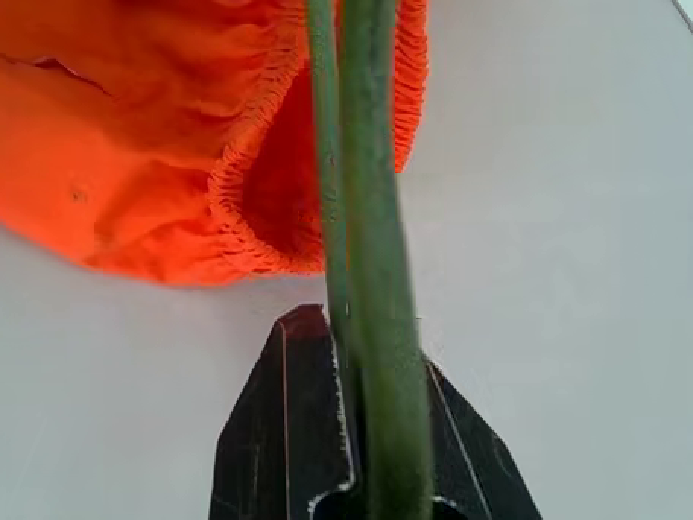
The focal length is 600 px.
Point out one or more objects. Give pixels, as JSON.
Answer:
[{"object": "thin olive wire hanger", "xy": [379, 158]}]

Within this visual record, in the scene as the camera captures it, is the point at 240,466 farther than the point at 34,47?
No

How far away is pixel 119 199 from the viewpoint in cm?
15.7

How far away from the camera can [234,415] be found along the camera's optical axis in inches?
2.64

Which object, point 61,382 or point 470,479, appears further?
point 61,382

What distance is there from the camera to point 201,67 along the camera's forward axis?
6.41 inches

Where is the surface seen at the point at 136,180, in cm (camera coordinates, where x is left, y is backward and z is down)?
(5.6, -15.7, -2.1)

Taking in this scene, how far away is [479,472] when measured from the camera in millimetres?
64

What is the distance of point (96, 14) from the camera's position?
0.535 ft

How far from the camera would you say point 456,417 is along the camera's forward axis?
0.07 meters

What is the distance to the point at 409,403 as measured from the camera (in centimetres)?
6.7

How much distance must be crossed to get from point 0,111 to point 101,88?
0.03 metres

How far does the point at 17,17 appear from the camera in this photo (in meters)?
0.16

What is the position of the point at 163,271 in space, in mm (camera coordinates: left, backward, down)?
(52, -166, 3)

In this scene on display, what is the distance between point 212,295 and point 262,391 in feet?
0.39

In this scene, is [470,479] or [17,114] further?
[17,114]
